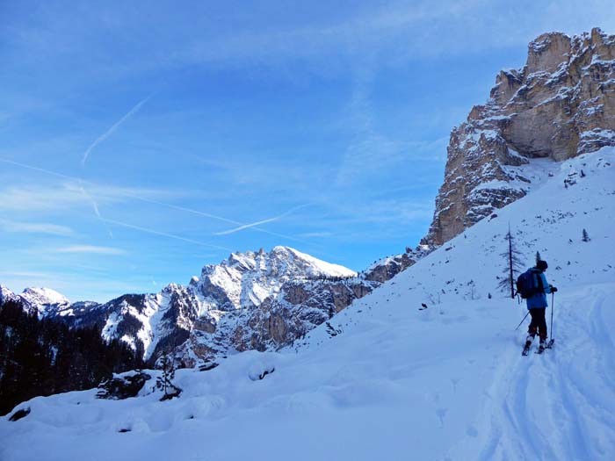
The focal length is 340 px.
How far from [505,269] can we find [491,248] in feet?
33.0

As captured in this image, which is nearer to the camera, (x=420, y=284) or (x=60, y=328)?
(x=420, y=284)

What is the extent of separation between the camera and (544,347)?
754cm

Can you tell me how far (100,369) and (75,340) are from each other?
51.1 ft

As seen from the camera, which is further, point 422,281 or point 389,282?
point 389,282

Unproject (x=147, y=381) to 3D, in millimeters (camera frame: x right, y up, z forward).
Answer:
(-6869, -6473, 14648)

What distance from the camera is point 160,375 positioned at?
13664mm

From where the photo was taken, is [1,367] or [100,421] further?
[1,367]

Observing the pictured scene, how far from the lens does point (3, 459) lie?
21.1 ft

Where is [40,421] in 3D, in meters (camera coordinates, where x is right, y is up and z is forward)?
(-6.72, -4.83, 8.62)

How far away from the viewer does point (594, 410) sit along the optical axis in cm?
449

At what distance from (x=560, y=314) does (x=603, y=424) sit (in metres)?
7.88

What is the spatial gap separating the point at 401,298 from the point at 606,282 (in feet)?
55.3

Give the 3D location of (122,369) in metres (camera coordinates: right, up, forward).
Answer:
(-35.15, -26.39, 65.00)

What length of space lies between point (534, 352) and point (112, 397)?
1494 cm

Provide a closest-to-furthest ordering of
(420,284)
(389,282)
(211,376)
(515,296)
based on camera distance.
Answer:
(211,376) → (515,296) → (420,284) → (389,282)

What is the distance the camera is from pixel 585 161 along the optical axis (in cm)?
4991

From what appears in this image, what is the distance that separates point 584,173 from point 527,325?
48268 millimetres

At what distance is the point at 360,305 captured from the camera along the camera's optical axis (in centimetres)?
3919

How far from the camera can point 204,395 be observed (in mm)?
8844

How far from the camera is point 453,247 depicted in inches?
1679

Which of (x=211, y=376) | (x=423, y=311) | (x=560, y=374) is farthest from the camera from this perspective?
(x=423, y=311)

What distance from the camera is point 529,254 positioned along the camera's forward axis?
95.6 feet
